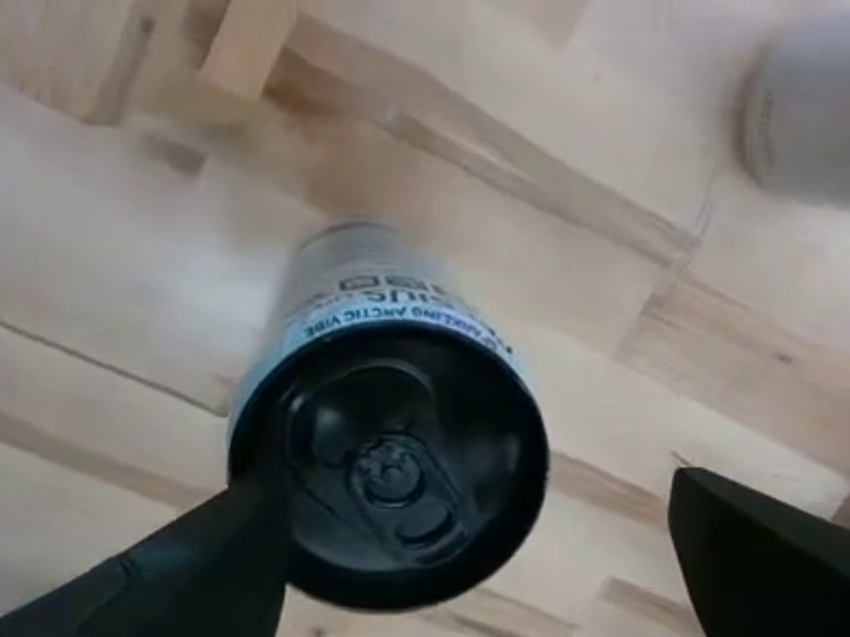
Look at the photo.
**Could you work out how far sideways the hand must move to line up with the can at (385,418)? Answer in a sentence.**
With respect to the gripper tips, the lateral displacement of the can at (385,418) is 1.8 centimeters to the left.

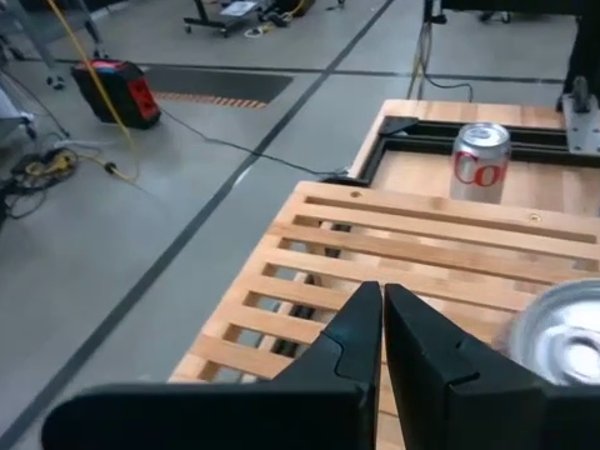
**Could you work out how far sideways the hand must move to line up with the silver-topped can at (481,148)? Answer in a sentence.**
With respect to the gripper tips, the lateral displacement of the silver-topped can at (481,148) is 14.4 centimeters to the right.

